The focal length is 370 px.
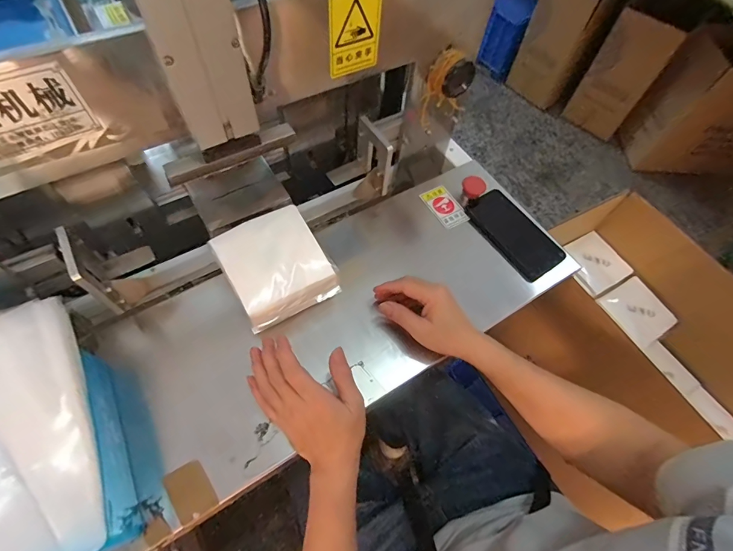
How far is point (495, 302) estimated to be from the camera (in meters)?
0.931

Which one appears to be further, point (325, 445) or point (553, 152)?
point (553, 152)

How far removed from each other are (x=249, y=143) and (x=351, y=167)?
8.12 inches

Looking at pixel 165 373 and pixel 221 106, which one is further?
pixel 165 373

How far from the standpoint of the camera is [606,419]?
0.408 meters

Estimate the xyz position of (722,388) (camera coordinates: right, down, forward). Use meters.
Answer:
(0.685, 0.217, 0.711)

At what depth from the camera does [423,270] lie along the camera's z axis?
968mm

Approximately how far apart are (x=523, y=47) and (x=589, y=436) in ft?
6.982

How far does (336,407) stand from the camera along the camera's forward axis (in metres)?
0.387

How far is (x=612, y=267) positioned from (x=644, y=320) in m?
0.120

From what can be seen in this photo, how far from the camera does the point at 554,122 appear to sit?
183.5cm

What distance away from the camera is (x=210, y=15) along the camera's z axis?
279 mm

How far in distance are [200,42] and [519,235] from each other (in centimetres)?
48.8

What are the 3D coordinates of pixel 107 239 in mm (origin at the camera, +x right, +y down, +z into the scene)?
(-382, -52, 548)

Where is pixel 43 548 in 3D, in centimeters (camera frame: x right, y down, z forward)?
(-28.7, 24.2, 32.8)

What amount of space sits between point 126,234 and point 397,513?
579 mm

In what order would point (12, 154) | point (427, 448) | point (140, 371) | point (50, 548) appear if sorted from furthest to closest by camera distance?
point (427, 448), point (140, 371), point (50, 548), point (12, 154)

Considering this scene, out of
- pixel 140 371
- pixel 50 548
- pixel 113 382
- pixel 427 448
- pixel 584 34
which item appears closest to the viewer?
pixel 50 548

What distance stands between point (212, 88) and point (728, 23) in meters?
1.694

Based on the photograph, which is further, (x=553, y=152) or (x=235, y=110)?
(x=553, y=152)

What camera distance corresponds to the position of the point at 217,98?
0.334 metres

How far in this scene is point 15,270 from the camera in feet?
1.258

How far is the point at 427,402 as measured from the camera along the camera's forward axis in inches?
25.19
